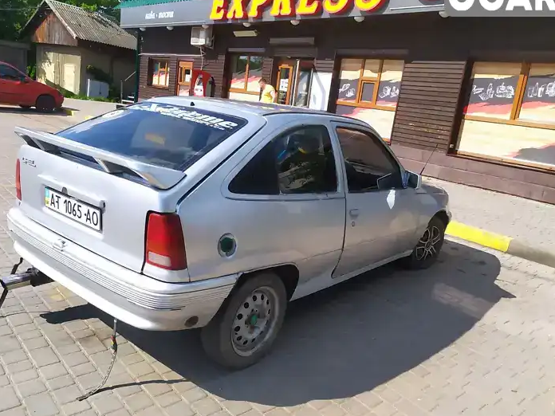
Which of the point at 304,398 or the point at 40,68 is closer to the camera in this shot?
the point at 304,398

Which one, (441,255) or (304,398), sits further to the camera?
(441,255)

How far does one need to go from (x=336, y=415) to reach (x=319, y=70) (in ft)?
37.4

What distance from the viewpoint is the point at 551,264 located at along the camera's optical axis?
6123 mm

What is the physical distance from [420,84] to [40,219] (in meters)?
9.52

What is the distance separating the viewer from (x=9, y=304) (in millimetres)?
3551

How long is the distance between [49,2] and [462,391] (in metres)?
35.4

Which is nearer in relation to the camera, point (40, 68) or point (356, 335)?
point (356, 335)

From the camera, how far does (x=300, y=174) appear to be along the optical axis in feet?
10.9

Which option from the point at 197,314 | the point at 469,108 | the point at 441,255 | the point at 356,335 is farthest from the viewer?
the point at 469,108

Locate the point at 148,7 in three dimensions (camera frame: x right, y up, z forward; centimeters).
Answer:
(-487, 758, 1763)

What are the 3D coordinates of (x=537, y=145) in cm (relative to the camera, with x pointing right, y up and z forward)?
(518, 125, 934)

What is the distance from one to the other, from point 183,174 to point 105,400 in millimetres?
1350

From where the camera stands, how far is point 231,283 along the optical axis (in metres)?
2.78

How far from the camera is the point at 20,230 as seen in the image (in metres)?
3.27

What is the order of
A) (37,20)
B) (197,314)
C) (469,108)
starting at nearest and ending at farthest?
(197,314) < (469,108) < (37,20)

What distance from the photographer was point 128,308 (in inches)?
103

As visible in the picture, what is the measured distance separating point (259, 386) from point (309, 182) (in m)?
1.41

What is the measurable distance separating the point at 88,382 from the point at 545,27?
9758mm

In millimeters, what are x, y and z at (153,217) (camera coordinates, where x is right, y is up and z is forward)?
(-663, -53, 2505)

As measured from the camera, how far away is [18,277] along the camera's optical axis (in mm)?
3268

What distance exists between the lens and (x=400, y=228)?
4.47 metres

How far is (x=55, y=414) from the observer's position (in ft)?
8.20
